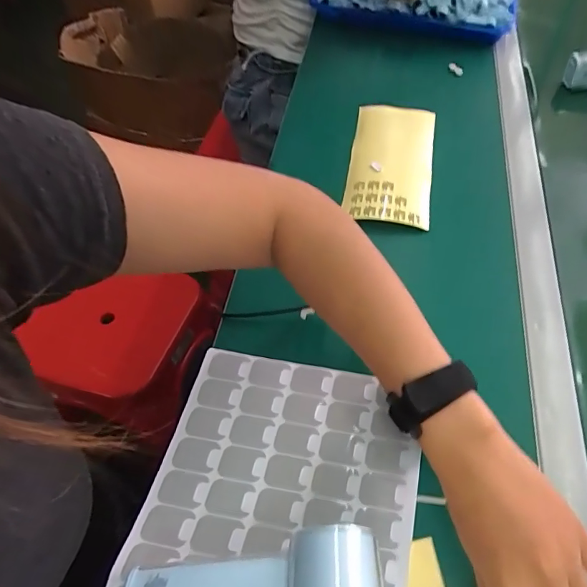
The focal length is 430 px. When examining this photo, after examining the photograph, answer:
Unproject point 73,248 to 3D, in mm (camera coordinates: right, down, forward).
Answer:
(-112, -21, 248)

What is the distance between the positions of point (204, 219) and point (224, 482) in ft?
0.63

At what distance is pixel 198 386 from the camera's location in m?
0.38

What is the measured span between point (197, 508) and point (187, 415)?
3.02 inches

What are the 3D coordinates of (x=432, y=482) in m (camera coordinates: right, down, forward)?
(0.112, 0.153, 0.318)

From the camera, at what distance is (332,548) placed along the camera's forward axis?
0.769 ft

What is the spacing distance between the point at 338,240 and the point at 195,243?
0.10 m

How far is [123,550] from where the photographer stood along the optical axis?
299mm

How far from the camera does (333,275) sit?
0.994 ft

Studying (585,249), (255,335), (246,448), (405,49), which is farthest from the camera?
(405,49)

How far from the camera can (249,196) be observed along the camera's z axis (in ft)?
1.00

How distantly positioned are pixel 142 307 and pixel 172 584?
62.8 cm

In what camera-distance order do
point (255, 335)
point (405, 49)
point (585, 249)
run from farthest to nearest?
point (405, 49) → point (585, 249) → point (255, 335)

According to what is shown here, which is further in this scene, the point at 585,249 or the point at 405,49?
the point at 405,49

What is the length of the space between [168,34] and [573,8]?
107.6 cm

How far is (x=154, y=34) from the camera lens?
56.00 inches

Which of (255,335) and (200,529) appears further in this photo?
(255,335)

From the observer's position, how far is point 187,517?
1.013 feet

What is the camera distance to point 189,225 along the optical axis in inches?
11.65

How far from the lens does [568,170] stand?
53.8 centimetres

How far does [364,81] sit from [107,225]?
66.5 cm

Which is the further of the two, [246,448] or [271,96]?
[271,96]

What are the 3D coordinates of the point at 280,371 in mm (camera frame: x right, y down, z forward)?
(-9, 70, 377)
